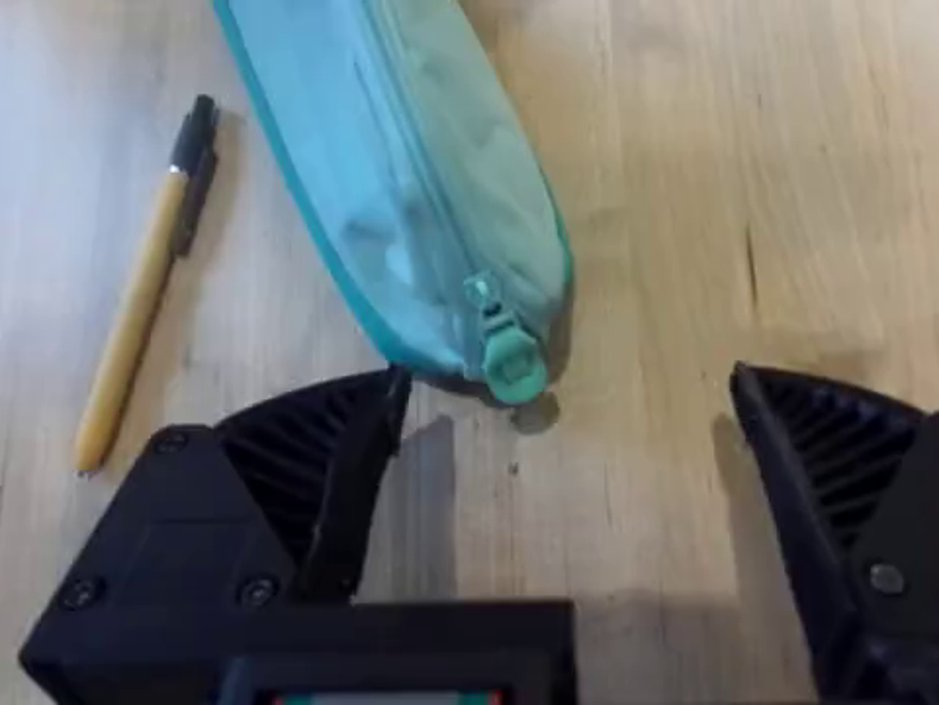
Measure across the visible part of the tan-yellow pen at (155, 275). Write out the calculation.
Actual span ≈ 14.8 cm
Edge pixels: (87, 473), (214, 104)
Apparent span = sqrt((214 - 87)^2 + (473 - 104)^2) = 390 px
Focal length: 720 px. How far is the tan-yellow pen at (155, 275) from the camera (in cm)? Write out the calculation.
Distance from the camera = focal length * actual span / apparent span = 720 * 14.8 / 390 = 27.3 cm
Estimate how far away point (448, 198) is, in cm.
20.2
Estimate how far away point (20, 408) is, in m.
0.262
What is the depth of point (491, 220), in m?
0.212
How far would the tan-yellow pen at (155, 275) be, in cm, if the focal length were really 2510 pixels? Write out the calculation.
Distance from the camera = focal length * actual span / apparent span = 2510 * 14.8 / 390 = 95.3 cm
